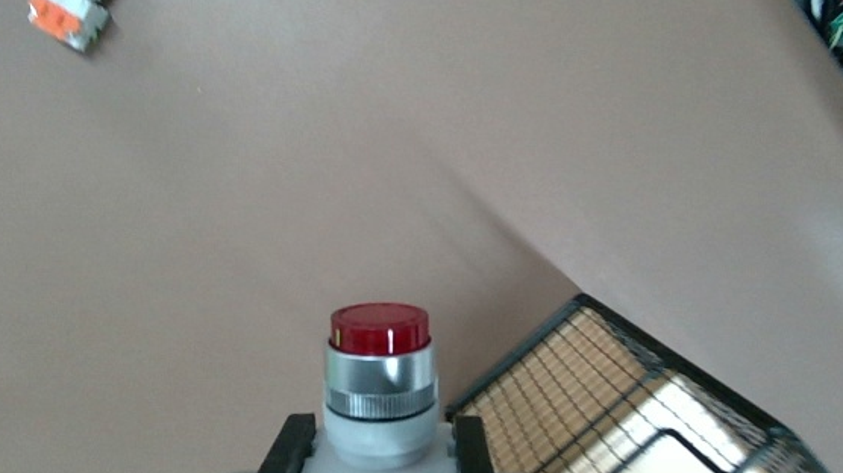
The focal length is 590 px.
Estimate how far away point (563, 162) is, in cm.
47.7
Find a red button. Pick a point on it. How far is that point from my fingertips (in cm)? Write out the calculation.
Where the fingertips would meet: pixel (383, 469), depth ≈ 16.4 cm
Red button: pixel (376, 328), depth ≈ 13.3 cm
Forward = object depth - fingertip depth = 13.3 - 16.4 = -3.1 cm
Right of the fingertips ≈ 0.0 cm
Down from the fingertips ≈ -4.4 cm
Total distance = √(forward² + right² + down²) = √((-3.1)² + 0.0² + (-4.4)²) = 5.4 cm
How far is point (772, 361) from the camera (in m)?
0.516
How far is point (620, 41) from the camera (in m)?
0.465
